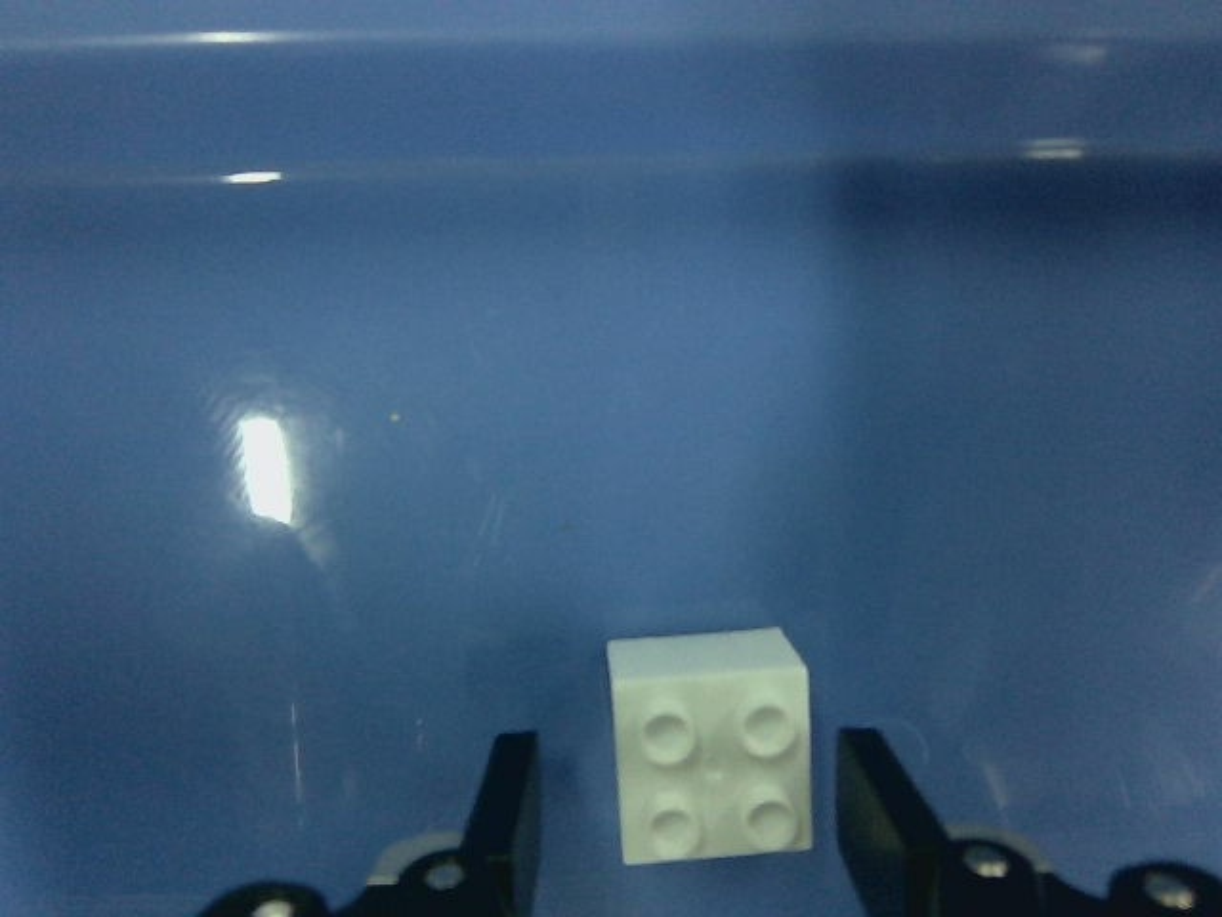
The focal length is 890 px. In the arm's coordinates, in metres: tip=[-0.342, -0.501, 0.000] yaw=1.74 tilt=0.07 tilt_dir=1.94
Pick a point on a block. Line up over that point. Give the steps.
Block: at (711, 707)
Where the gripper would land: (684, 779)
Gap right in the image ≈ 0.002 m
Gap up in the image ≈ 0.020 m
Image right, in the arm's axes = (cos(yaw), sin(yaw)) = (cos(1.74), sin(1.74)) = (-0.168, 0.986)
Image up, in the arm's axes = (-sin(yaw), cos(yaw)) = (-0.986, -0.168)
Move = gap right × image right + gap up × image up = 0.002 × (-0.168, 0.986) + 0.020 × (-0.986, -0.168) = (-0.020, -0.001) m
New position = tip + move = (-0.342, -0.501) + (-0.020, -0.001) = (-0.362, -0.502) m
Distance to move = √((-0.020)² + (-0.001)²) = 0.02002 m
Already lined up (within 0.02 m)? 0.02002 ≥ 0.02, so no
